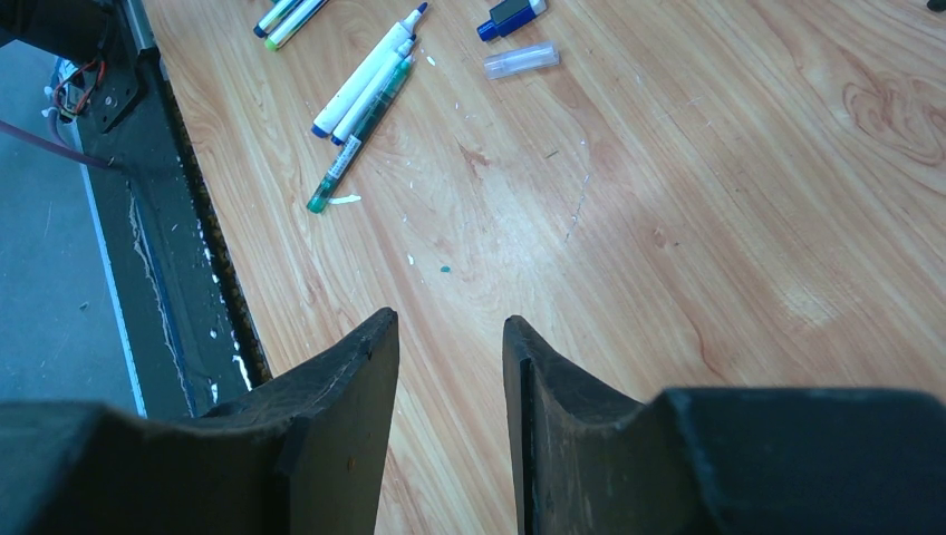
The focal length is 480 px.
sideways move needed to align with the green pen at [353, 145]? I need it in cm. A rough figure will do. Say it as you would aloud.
Left: seven centimetres.
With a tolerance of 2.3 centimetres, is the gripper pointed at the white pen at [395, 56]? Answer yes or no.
No.
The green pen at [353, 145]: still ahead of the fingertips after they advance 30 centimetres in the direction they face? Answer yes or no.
No.
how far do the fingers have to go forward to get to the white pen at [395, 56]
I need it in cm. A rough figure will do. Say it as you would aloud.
Twenty-one centimetres.
